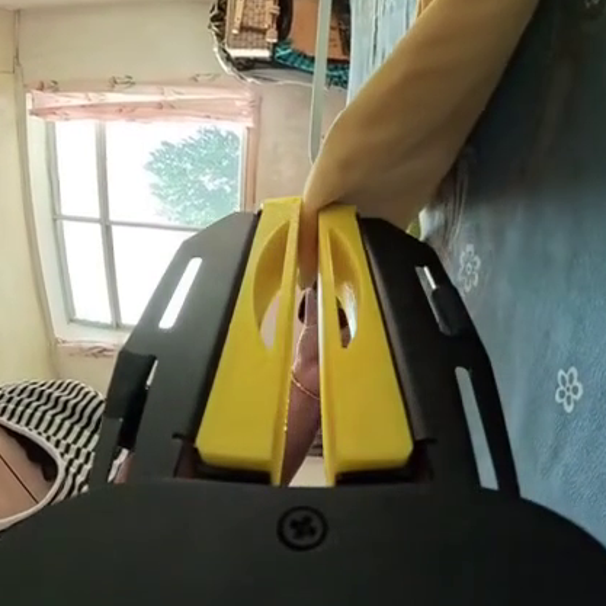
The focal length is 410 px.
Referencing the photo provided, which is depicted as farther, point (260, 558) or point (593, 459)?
point (593, 459)

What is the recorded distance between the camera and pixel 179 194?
376.1 cm

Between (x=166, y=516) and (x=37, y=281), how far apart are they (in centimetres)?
494.2

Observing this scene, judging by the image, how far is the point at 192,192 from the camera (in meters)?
3.754

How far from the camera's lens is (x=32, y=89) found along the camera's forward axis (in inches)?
115.61

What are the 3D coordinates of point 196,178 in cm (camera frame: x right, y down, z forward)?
(-102.1, -115.7, 365.8)

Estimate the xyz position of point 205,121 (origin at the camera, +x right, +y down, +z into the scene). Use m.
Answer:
(-0.854, -1.529, 3.193)

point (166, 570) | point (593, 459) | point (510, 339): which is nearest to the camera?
point (166, 570)

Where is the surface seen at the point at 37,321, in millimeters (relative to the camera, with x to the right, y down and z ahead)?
(-3023, 335, 4138)

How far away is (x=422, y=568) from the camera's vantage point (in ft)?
0.158

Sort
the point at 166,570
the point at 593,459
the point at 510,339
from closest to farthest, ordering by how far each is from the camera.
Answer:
the point at 166,570, the point at 593,459, the point at 510,339

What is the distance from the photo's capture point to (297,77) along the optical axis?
2628mm

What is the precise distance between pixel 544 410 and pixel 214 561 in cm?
25.1

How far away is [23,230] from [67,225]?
48.5 centimetres

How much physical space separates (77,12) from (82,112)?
92.4 centimetres

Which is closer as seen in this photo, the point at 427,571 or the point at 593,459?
the point at 427,571

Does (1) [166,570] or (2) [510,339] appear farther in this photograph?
(2) [510,339]

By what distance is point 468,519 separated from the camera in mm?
52

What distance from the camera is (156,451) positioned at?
2.53 inches

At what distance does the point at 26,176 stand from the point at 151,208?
1357 millimetres

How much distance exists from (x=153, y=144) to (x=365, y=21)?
3111mm

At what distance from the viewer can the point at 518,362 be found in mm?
269

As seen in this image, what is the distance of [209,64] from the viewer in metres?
2.951
